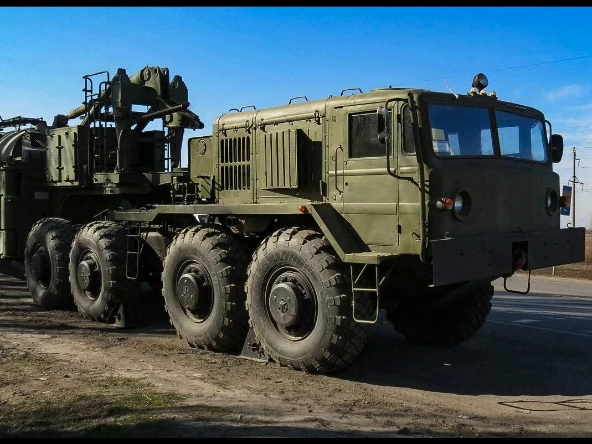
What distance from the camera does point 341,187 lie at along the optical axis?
676 cm

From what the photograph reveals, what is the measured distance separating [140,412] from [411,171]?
10.9 feet

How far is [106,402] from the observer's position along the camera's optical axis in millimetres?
5477

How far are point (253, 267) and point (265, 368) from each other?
3.69 ft

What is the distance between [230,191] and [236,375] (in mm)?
2563

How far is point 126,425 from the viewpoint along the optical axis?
4.87 meters

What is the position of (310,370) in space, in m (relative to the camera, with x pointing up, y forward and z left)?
(-1.55, 6.50, -0.15)

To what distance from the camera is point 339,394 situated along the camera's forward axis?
5.89 meters

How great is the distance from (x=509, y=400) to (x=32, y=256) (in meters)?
8.34

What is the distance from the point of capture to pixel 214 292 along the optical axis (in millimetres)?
7465

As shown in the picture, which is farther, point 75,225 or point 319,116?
point 75,225

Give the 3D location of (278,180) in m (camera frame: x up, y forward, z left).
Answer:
(0.50, 7.38, 0.20)

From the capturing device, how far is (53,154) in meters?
11.2

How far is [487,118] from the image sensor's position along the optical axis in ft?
22.5

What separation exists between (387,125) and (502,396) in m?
2.81

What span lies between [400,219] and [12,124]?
11433 millimetres

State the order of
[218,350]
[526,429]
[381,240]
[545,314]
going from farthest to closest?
[545,314]
[218,350]
[381,240]
[526,429]

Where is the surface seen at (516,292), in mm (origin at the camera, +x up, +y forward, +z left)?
(-833, 7340, -2607)

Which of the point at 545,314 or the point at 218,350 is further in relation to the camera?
the point at 545,314

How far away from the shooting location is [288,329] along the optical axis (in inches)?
262

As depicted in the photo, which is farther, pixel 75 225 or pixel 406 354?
pixel 75 225

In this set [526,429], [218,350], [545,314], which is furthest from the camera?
[545,314]

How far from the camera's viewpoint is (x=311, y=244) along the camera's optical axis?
21.1 ft
